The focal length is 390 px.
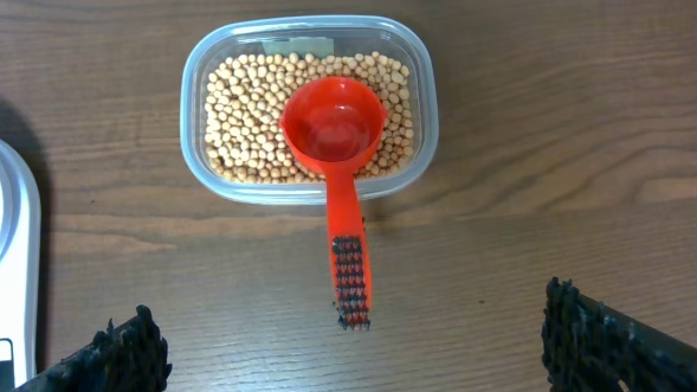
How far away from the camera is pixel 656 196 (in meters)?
0.310

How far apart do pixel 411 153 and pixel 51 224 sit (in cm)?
28.3

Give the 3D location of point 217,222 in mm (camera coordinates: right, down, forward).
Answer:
(-103, 20, 298)

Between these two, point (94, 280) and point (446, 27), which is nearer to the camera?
point (94, 280)

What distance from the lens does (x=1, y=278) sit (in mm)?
265

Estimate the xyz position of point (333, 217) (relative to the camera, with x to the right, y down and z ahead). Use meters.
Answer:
(-0.009, 0.012, 0.219)

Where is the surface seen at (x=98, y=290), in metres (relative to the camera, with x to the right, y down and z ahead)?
(-0.192, 0.073, 0.288)

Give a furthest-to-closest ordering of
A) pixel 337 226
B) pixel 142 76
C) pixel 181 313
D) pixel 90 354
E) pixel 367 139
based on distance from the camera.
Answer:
pixel 142 76 > pixel 181 313 > pixel 367 139 > pixel 337 226 > pixel 90 354

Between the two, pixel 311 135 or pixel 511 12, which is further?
pixel 511 12

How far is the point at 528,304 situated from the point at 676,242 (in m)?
0.129

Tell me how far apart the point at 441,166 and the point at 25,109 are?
34.7cm

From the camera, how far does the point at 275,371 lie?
282 millimetres

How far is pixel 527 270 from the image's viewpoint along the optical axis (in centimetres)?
29.8

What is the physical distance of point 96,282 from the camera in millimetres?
289

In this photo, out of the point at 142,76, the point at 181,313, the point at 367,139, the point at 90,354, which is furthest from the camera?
the point at 142,76

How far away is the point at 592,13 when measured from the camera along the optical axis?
33.6 centimetres

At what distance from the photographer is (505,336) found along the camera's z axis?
0.289 m

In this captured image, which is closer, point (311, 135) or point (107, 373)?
point (107, 373)

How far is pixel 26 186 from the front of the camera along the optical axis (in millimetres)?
279

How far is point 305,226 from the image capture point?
30.0cm

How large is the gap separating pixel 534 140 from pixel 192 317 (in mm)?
304

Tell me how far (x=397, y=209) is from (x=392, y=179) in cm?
7.4

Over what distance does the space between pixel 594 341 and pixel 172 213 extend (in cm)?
29.1
